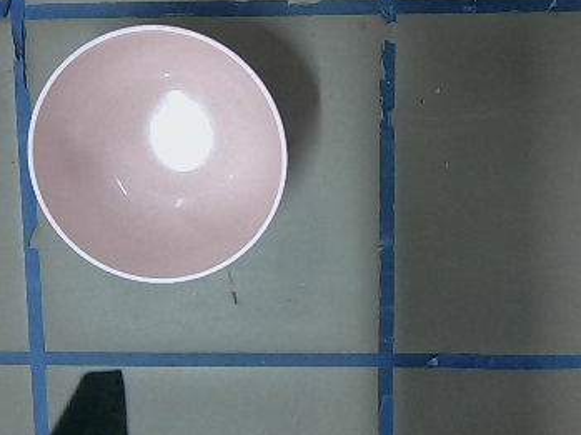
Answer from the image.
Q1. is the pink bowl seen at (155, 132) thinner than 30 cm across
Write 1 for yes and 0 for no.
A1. 1

